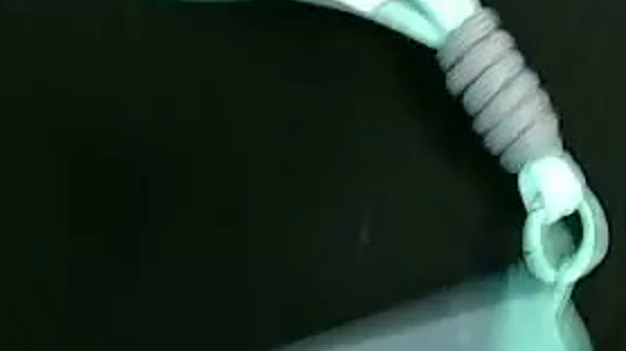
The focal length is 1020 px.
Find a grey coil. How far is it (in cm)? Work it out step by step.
Position in the image: (507, 106)
Endpoints: (457, 28), (539, 157)
Span in pixels = √((539 - 457)² + (157 - 28)²) = 153 px
True span ≈ 3.2 cm
Depth = focal length · true span / span in pixels = 1020 · 3.2 / 153 = 21.3 cm
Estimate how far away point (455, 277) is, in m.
0.235
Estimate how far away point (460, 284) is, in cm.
23.5
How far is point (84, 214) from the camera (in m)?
0.242
